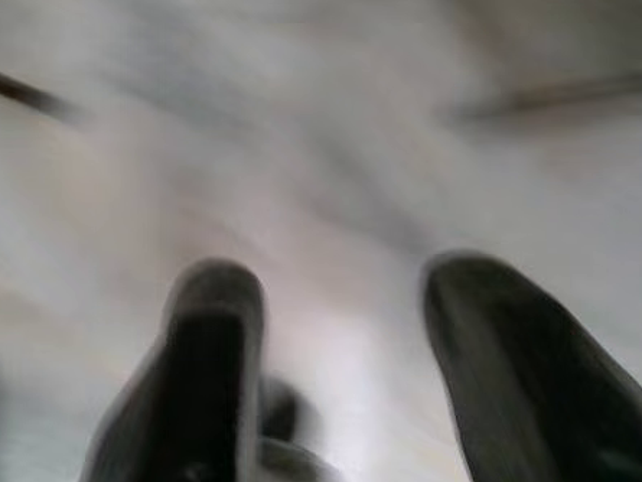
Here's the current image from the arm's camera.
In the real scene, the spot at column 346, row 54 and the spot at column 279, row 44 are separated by 3.6 inches, point to point.
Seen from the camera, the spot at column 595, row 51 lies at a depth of 33.2 inches.
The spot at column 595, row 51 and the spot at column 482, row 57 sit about 6.2 inches from each other.
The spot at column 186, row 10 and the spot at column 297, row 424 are 21.7 inches apart.
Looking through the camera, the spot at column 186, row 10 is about 30.6 inches away.
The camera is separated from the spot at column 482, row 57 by 32.4 inches.
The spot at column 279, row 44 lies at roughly 30.9 inches from the camera.
